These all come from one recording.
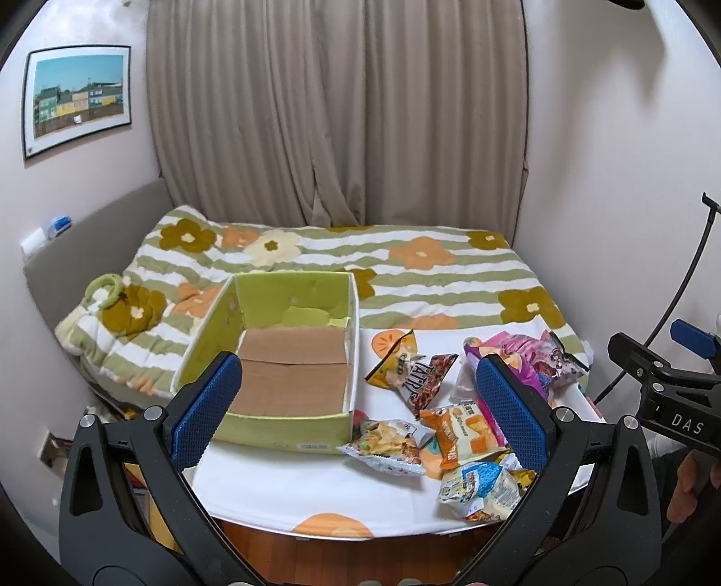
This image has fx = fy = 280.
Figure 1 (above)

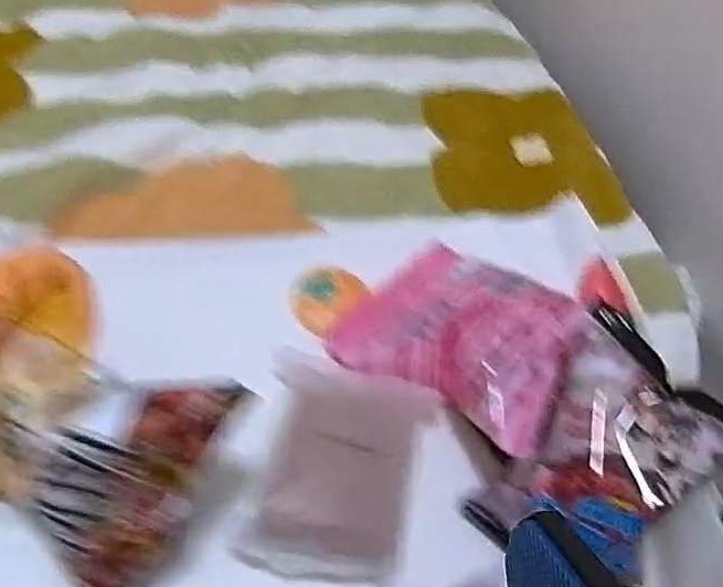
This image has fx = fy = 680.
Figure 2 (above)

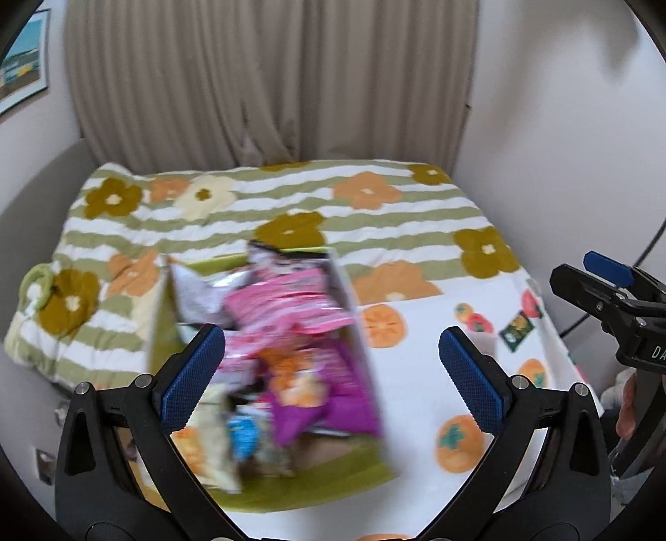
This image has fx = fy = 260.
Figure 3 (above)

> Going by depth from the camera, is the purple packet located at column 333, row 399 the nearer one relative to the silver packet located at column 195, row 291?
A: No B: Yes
B
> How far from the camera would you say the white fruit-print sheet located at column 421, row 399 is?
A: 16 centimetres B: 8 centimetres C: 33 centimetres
C
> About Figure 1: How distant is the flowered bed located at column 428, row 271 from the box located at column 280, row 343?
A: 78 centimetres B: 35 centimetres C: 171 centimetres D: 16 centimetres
A
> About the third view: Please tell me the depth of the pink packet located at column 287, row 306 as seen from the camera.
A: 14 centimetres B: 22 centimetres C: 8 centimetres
B
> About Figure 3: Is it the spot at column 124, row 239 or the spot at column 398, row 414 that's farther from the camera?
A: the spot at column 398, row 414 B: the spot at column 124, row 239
B
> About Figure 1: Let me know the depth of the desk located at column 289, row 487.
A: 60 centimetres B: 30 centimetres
B
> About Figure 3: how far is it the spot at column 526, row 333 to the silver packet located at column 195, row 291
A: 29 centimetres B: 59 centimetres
B
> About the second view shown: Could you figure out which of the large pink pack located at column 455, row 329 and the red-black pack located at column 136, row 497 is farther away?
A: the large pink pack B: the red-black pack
A
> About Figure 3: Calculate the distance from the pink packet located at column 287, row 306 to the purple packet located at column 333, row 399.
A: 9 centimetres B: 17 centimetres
A
